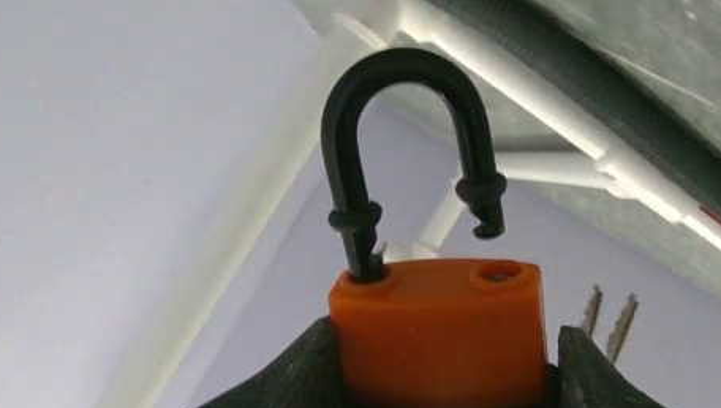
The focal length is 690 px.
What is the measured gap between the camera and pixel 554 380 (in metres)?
0.132

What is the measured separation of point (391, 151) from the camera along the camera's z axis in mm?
913

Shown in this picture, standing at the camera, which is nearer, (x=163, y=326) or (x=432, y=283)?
(x=432, y=283)

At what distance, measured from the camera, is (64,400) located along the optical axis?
71.8 centimetres

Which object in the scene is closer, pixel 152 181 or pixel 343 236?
pixel 343 236

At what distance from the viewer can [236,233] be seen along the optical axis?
0.372m

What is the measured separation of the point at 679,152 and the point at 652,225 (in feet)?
0.913

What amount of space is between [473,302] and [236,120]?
59.9 centimetres

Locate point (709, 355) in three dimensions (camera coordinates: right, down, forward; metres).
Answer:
(0.407, 0.176, 0.739)

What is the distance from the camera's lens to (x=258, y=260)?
2.989 ft

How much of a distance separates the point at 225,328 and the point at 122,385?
551 millimetres

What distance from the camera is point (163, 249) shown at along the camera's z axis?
2.362ft

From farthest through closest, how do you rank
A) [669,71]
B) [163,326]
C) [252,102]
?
1. [252,102]
2. [163,326]
3. [669,71]

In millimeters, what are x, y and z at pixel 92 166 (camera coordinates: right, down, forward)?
(-203, -27, 577)

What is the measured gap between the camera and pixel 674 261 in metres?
0.704

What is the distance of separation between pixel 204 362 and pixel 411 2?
676 mm

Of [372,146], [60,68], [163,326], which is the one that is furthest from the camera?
[372,146]

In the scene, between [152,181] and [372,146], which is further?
[372,146]

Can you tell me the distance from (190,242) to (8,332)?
195 mm

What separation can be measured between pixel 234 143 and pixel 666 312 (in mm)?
520

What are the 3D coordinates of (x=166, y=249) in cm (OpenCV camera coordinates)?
(-18.8, 4.6, 72.3)

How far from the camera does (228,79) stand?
65.5cm

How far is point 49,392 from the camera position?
69.2cm
